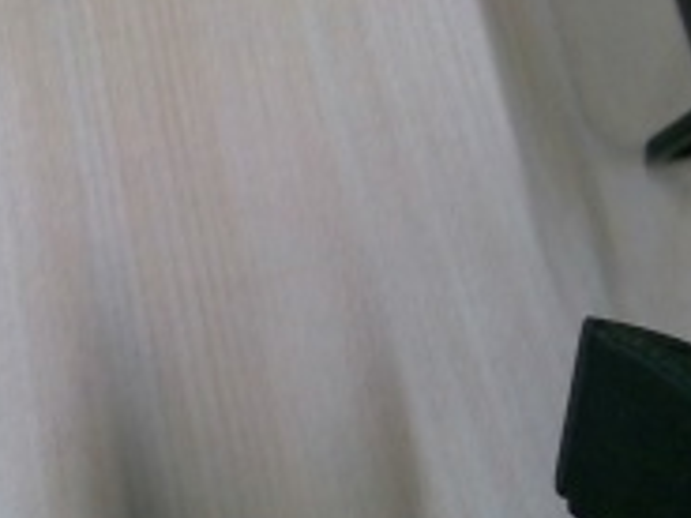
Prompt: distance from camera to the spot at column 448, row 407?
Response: around 14.2 centimeters

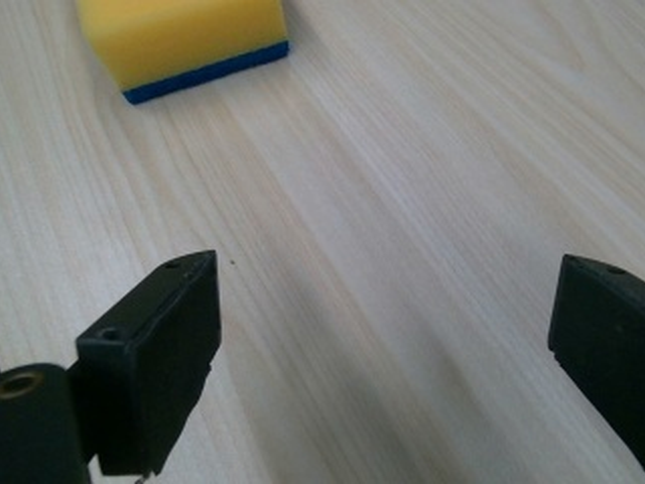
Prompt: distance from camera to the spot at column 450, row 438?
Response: around 12.6 centimeters

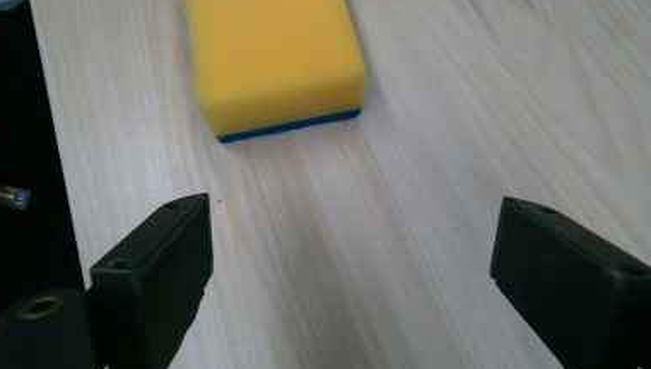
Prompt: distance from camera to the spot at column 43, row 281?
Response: around 25.7 centimeters

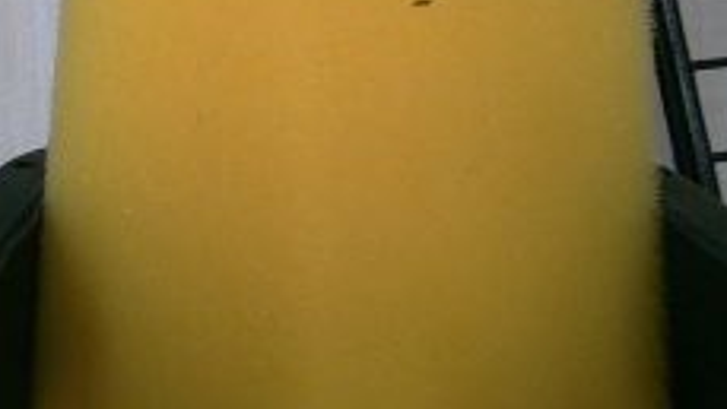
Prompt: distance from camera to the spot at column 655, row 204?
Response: around 7.5 centimeters

